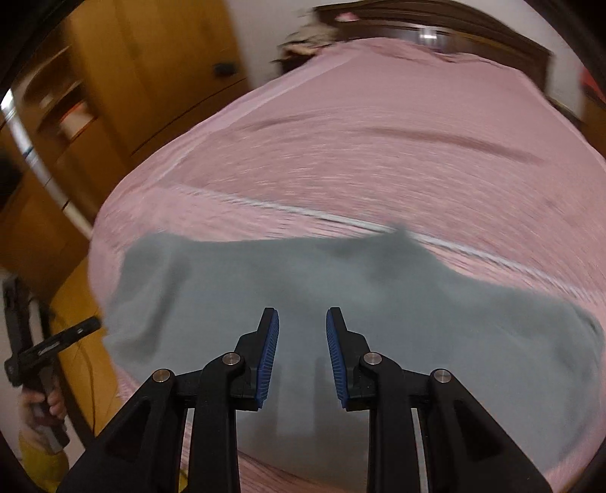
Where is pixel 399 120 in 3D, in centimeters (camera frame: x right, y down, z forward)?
(16.4, -22.5, 32.1)

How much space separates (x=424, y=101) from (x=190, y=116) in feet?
6.142

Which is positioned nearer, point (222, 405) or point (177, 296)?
point (222, 405)

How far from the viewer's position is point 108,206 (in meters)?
0.384

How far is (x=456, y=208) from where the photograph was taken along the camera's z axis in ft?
0.672

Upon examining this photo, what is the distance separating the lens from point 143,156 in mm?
1353

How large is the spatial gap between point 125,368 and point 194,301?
0.119 metres

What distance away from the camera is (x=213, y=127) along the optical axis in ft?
1.606

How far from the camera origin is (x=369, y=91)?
1.564 ft

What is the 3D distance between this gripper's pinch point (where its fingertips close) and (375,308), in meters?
0.068

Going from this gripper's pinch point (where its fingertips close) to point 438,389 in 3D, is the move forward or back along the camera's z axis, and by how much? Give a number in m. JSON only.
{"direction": "back", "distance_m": 0.072}

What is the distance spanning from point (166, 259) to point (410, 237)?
0.265 meters

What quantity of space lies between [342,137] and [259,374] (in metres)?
0.341

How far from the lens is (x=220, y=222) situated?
0.269 m

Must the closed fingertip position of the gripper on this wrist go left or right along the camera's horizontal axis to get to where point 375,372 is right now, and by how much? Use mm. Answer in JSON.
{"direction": "right", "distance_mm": 23}

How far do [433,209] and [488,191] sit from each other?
9.2 cm

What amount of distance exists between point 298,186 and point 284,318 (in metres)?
0.163

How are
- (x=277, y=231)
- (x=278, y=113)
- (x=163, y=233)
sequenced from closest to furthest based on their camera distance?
(x=277, y=231) → (x=163, y=233) → (x=278, y=113)

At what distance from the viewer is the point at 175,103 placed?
1.380 metres

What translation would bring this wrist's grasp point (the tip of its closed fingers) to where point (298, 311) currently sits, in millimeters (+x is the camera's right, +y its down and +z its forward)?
(-4, 8, 54)

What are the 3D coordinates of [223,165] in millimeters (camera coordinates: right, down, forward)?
(-130, -149, 354)

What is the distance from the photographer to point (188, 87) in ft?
4.617

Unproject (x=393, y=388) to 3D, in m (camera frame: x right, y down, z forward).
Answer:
(0.028, 0.041, 0.060)

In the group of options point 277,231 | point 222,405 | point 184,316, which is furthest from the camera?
point 277,231

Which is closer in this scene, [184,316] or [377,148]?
[184,316]

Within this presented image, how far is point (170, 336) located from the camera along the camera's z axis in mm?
193

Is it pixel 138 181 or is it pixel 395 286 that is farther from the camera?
pixel 138 181
